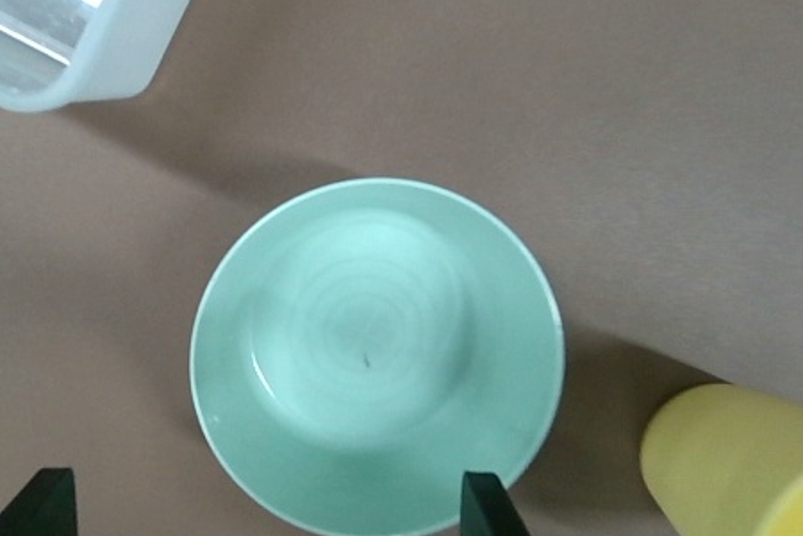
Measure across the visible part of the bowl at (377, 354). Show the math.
Actual size ≈ 11.9 cm
Opposite edges: (225, 467), (528, 249)
Size in pixels = √((528 - 225)² + (467 - 249)²) = 373 px
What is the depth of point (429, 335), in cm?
26.4
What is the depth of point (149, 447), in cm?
26.9
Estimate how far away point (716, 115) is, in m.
0.25
